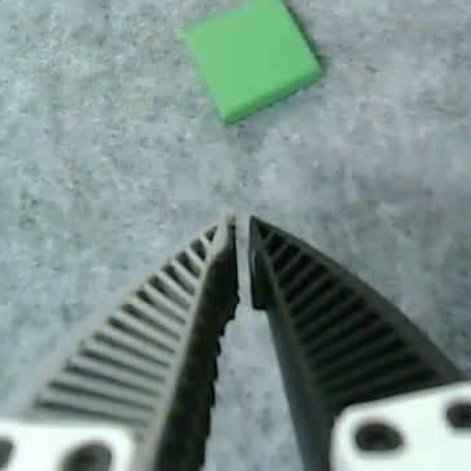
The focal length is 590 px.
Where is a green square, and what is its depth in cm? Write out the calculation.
Pixel: (251, 55)
Edges: (202, 80), (303, 29)
Apparent size = sqrt((303 - 202)**2 + (80 - 29)**2) = 113 px
Real size ~ 3.7 cm
Depth = focal length * real size / apparent size = 590 * 3.7 / 113 = 19.3 cm
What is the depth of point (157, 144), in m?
0.20
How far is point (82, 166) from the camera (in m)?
0.20
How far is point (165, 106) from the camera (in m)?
0.20
